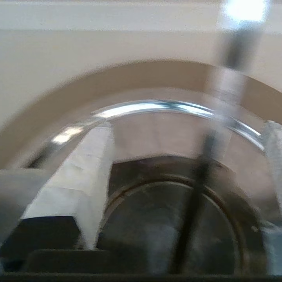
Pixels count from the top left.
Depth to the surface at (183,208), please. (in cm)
17.9
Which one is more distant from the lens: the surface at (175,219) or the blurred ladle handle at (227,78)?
blurred ladle handle at (227,78)
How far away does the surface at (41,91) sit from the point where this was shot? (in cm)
23.7
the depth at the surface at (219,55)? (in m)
0.228
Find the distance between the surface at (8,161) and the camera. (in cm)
21.0
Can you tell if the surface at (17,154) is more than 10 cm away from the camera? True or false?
True.
